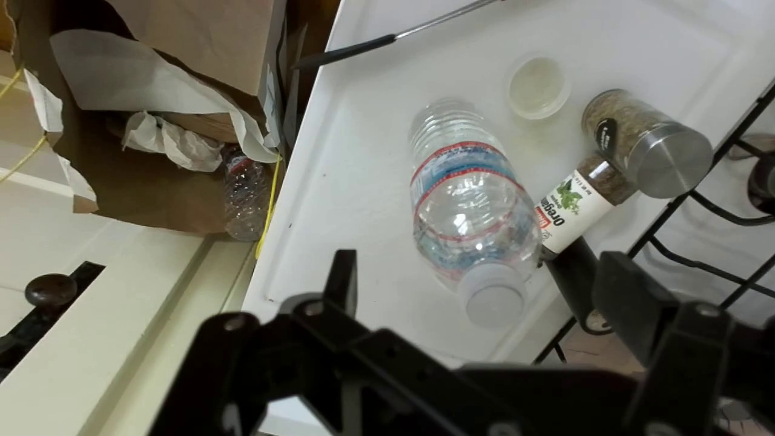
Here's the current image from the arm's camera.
To touch the bottle @ (x=466, y=199), would the camera have to travel farther than the small round lid @ (x=537, y=88) is from it?

no

Suppose you skip the oregano jar @ (x=571, y=209) except when it is farther from the camera than the bottle @ (x=466, y=199). Do you skip the oregano jar @ (x=571, y=209)?

no

Suppose the robot wants the oregano jar @ (x=571, y=209) to leave its view as fast as possible. Should it rotate the camera right or left?

left

If a scanner read this picture from top to bottom, which of the small round lid @ (x=537, y=88) or the bottle @ (x=466, y=199) would get scanned first?

the small round lid

